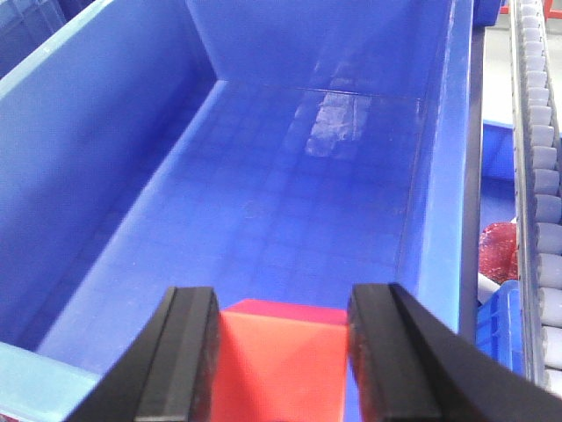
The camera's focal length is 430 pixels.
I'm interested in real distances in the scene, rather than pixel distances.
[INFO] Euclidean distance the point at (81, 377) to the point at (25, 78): 10.4 inches
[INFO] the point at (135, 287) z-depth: 16.2 inches
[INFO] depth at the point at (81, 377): 7.5 inches
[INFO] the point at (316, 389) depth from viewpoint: 4.6 inches
